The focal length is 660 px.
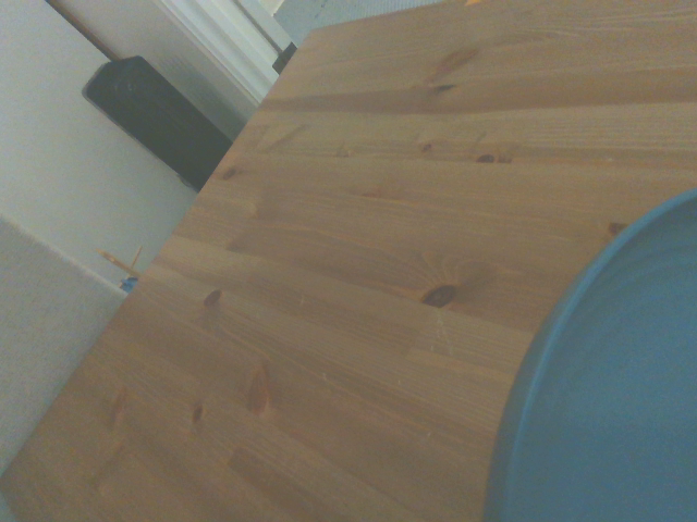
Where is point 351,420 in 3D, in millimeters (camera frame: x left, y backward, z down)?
(-1, -497, 121)

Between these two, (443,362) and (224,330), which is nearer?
(443,362)

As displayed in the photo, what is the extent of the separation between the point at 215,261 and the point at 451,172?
1.019 ft

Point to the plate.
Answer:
(615,404)

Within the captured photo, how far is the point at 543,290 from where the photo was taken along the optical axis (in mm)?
460

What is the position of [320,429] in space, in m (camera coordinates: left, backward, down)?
(0.023, -0.511, 0.131)

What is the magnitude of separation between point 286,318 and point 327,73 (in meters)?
0.405

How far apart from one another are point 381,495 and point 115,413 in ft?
1.219

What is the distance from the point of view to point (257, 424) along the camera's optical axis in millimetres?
558

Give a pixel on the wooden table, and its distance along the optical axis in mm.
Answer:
(326,282), 617 mm

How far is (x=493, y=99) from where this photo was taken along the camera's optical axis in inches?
24.66

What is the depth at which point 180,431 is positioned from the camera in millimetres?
616

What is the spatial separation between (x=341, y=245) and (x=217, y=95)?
1731 millimetres

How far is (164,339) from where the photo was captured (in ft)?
2.396

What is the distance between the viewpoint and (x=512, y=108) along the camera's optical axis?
1.969ft

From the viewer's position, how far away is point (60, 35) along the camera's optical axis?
2259mm

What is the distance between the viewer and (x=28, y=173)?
216.4 cm

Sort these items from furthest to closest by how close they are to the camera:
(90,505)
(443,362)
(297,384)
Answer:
(90,505)
(297,384)
(443,362)

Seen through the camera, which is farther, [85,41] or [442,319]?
[85,41]
